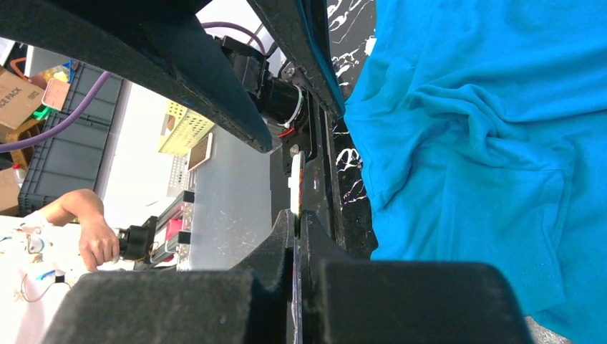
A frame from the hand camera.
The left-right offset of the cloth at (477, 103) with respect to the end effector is 4.6 in right.
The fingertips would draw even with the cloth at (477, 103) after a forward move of 2.9 in.
